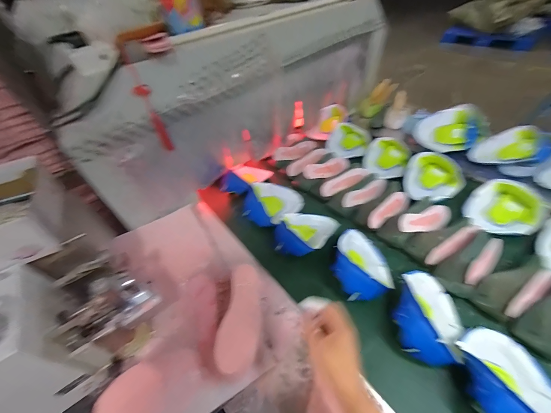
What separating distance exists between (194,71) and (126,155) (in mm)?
280

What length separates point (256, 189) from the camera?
0.844 metres

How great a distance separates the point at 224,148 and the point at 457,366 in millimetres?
839

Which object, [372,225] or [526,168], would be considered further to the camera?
[526,168]

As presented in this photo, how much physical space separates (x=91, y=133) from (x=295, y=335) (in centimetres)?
65.2

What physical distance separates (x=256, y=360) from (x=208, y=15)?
1032 millimetres

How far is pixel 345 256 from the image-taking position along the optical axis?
60.0 cm

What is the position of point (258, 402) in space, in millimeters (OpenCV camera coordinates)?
(-33, 385, 485)

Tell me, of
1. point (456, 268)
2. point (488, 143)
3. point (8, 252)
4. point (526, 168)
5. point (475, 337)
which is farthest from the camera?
point (488, 143)

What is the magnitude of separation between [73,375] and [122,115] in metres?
0.538

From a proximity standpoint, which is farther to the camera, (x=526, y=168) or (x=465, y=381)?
(x=526, y=168)

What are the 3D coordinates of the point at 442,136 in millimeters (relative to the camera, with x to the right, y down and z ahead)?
(637, -267, 940)

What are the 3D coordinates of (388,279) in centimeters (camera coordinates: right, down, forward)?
(29.4, 18.9, 64.0)

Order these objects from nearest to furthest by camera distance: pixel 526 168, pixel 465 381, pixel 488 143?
pixel 465 381, pixel 526 168, pixel 488 143

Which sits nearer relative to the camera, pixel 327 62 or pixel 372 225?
pixel 372 225

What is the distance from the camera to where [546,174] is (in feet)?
2.617

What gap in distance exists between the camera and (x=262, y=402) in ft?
1.587

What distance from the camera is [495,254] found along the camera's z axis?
0.641 metres

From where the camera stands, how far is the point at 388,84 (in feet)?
3.760

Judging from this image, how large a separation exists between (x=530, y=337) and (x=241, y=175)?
2.967 ft

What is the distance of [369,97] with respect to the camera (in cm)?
118.2

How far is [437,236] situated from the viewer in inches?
26.33

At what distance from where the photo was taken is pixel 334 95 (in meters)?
1.101
